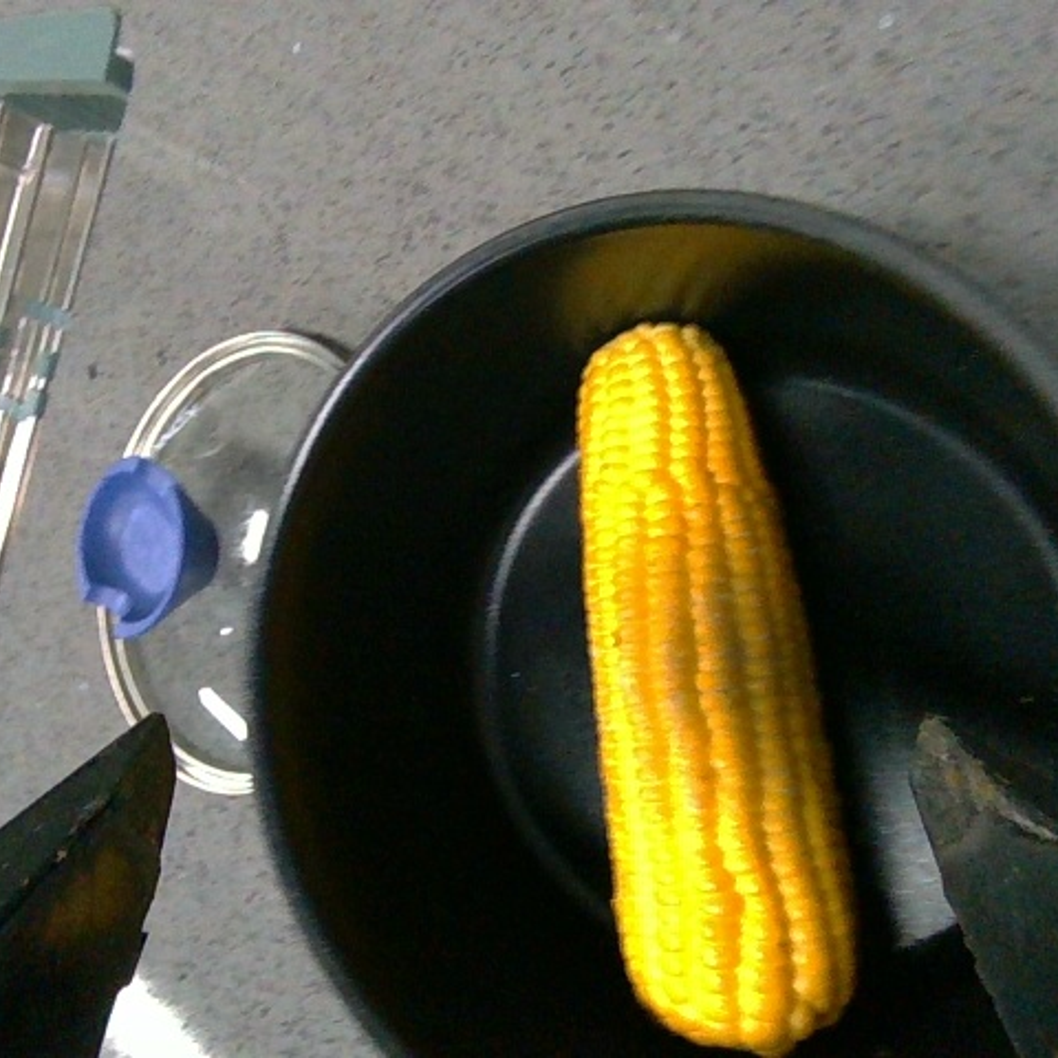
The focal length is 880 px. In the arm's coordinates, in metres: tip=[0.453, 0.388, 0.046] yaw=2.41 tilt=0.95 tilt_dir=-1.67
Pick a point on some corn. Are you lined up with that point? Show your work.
Corn: pixel (702, 684)
Going straight down, the gripper lands at: (804, 729)
Gap right in the picture ≈ -0.016 m
Gap up in the picture ≈ 0.009 m
Picture right, in the arm's axes = (cos(yaw), sin(yaw)) = (cos(2.41), sin(2.41)) = (-0.744, 0.668)
Picture up, in the arm's axes = (-sin(yaw), cos(yaw)) = (-0.668, -0.744)
Move = gap right · picture right + gap up · picture up = -0.016 · (-0.744, 0.668) + 0.009 · (-0.668, -0.744) = (0.006, -0.017) m
Target = tip + move = (0.453, 0.388) + (0.006, -0.017) = (0.459, 0.371) m
Length of the move = √(0.006² + (-0.017)²) = 0.018 m
Lined up (within 0.02 m)? 0.018 < 0.02, so yes
